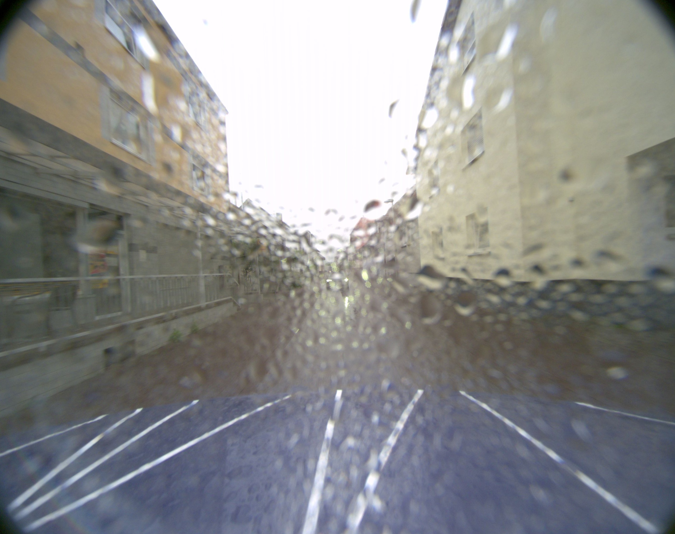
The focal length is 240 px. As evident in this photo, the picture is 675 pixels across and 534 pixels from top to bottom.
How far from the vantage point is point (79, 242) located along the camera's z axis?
5.02 metres

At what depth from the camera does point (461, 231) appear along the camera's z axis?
26.4ft

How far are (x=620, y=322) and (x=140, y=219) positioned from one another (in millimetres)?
11161

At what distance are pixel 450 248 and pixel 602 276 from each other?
174 inches

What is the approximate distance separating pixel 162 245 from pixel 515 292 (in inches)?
390

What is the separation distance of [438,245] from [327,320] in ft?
20.5

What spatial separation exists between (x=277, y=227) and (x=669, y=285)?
3404cm

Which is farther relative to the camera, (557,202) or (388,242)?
(388,242)

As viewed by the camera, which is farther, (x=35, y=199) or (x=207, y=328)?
(x=207, y=328)

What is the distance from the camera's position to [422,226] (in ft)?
39.3

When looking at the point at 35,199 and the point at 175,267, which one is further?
the point at 175,267

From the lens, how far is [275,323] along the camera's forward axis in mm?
7536

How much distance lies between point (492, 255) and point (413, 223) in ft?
28.6

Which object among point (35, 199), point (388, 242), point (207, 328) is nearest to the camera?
point (35, 199)

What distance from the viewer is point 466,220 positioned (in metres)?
7.65

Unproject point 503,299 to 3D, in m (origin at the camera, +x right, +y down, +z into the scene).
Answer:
(4.38, 0.86, 6.26)

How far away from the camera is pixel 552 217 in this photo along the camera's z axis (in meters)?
5.25

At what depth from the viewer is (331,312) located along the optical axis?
29.3ft

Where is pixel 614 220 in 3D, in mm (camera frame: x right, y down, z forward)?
(5202, -875, 4439)

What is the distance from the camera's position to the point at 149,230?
6.76m

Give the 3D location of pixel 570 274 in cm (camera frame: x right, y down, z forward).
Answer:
(516, 16, 523)

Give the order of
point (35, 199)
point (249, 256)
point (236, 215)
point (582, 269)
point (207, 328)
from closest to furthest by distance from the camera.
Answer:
point (35, 199) < point (582, 269) < point (207, 328) < point (249, 256) < point (236, 215)

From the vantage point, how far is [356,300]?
40.2 ft
